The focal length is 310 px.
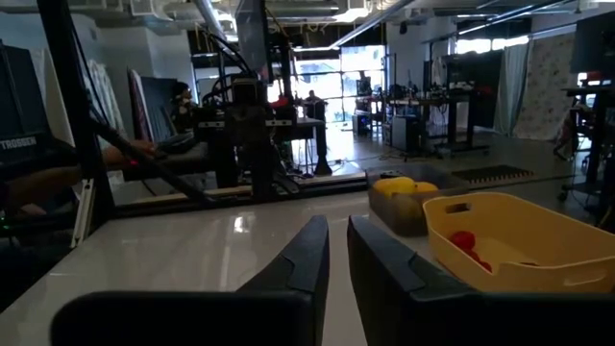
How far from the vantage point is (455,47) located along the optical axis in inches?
194.63

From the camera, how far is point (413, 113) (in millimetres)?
4572

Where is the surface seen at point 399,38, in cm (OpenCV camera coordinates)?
(142.1, -216.8, 496.9)

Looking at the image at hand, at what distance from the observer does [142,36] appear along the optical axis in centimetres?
432.5

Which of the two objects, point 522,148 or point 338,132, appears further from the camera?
point 338,132

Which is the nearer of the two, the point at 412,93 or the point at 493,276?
the point at 493,276

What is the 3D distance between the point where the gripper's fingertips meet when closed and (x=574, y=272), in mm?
303

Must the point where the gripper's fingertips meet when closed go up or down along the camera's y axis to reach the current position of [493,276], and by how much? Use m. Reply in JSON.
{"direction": "down", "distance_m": 0.087}

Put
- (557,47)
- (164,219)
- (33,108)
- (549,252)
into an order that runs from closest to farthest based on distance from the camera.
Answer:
1. (549,252)
2. (164,219)
3. (33,108)
4. (557,47)

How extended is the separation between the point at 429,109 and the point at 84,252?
15.183 ft

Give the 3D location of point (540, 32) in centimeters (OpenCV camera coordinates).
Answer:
(329.5, -204.2, 443.2)

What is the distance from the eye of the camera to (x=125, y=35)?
4270 mm

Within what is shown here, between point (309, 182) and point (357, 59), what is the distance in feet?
15.00

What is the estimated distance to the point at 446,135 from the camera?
175.40 inches

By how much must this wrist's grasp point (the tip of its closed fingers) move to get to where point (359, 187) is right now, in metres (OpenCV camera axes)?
(0.112, 0.013, 0.665)

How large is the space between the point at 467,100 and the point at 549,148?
4.000 ft

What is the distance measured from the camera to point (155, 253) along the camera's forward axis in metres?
0.53

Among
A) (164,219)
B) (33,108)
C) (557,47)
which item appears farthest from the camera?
(557,47)

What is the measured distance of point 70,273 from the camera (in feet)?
1.58

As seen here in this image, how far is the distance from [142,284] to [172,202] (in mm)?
324

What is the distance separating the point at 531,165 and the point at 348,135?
265.2 centimetres

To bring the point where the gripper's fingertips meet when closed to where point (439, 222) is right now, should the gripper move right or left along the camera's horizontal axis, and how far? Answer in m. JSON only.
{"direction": "right", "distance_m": 0.184}

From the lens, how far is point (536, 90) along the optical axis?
426.2 cm

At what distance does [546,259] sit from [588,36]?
2.79 m

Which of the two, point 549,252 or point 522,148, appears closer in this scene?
point 549,252

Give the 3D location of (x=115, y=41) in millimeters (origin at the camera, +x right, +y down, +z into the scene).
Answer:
(-2664, -1824, 4247)

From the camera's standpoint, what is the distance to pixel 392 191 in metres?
0.57
